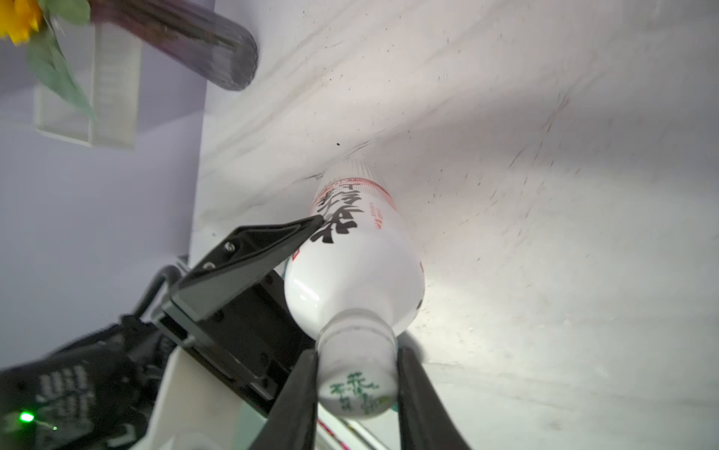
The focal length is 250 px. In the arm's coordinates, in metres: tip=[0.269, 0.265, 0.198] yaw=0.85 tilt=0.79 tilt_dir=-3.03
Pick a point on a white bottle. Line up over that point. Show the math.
White bottle: pixel (355, 274)
Spot straight below the gripper: (357, 363)
Offset right in the picture ≈ -0.012 m
Offset up in the picture ≈ 0.028 m
Picture right, in the arm's axes = (cos(yaw), sin(yaw)) = (cos(0.85), sin(0.85)) = (0.660, 0.751)
Picture up, in the arm's axes = (-sin(yaw), cos(yaw)) = (-0.751, 0.660)
Move = offset right × picture right + offset up × picture up = -0.012 × (0.660, 0.751) + 0.028 × (-0.751, 0.660) = (-0.029, 0.009) m
New position = tip + move = (0.269, 0.265) + (-0.029, 0.009) = (0.240, 0.274) m
Length of the move = √((-0.029)² + 0.009²) = 0.030 m
Lined up before moving (within 0.02 m)? 0.030 ≥ 0.02, so no
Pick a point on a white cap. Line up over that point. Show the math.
White cap: pixel (358, 386)
Spot straight below the gripper: (357, 363)
Offset right in the picture ≈ 0.009 m
Offset up in the picture ≈ 0.000 m
Picture right, in the arm's axes = (cos(yaw), sin(yaw)) = (cos(0.85), sin(0.85)) = (0.660, 0.751)
Picture up, in the arm's axes = (-sin(yaw), cos(yaw)) = (-0.751, 0.660)
Move = offset right × picture right + offset up × picture up = 0.009 × (0.660, 0.751) + 0.000 × (-0.751, 0.660) = (0.006, 0.007) m
New position = tip + move = (0.269, 0.265) + (0.006, 0.007) = (0.275, 0.272) m
Length of the move = √(0.006² + 0.007²) = 0.009 m
Lined up before moving (within 0.02 m)? 0.009 < 0.02, so yes
